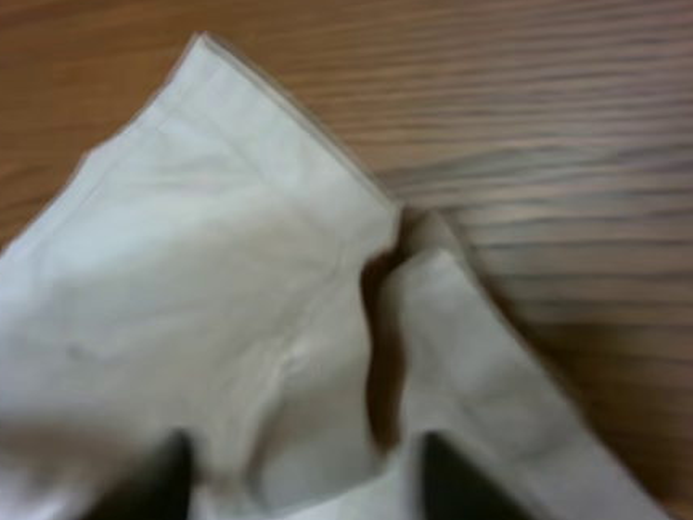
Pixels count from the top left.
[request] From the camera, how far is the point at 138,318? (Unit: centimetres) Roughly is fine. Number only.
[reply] 25
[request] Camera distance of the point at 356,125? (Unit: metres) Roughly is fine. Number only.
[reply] 0.22
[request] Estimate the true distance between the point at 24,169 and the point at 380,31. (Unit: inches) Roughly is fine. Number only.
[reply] 9
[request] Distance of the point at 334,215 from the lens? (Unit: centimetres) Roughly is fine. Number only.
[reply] 22
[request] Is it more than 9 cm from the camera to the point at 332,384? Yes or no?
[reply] Yes.
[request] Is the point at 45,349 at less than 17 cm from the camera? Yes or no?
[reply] No.
